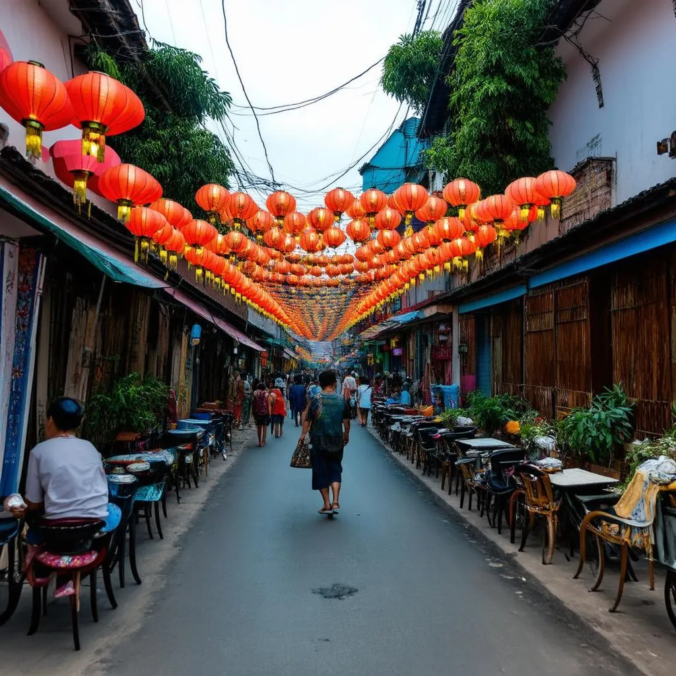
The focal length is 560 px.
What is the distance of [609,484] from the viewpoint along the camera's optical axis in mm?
6352

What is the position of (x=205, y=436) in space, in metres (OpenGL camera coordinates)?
(-2.74, -2.03, -11.53)

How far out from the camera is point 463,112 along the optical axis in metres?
15.2

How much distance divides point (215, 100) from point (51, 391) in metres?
10.7

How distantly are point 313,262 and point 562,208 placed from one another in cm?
662

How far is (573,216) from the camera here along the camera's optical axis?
41.7 feet

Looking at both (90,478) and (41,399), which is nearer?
(90,478)

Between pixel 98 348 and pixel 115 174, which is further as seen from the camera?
pixel 98 348

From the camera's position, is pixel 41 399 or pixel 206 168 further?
pixel 206 168

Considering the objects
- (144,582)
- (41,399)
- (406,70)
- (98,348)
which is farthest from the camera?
(406,70)

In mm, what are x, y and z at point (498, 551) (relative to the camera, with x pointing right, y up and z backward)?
(2026, -2692, -7020)

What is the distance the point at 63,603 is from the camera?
5141mm

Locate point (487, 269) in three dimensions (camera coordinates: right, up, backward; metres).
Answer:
(4.73, 2.18, -17.61)

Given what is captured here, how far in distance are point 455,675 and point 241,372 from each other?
22329 millimetres

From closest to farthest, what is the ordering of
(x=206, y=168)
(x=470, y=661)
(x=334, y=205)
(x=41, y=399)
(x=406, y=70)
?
1. (x=470, y=661)
2. (x=41, y=399)
3. (x=334, y=205)
4. (x=206, y=168)
5. (x=406, y=70)

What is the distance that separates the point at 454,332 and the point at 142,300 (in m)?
12.1

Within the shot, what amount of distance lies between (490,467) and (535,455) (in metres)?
1.34

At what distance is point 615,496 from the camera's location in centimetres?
598

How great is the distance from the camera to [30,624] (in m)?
4.57

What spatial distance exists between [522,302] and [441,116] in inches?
453

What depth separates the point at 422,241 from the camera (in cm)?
1212

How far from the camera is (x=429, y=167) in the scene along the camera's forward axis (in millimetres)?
18031

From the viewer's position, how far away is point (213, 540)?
742cm
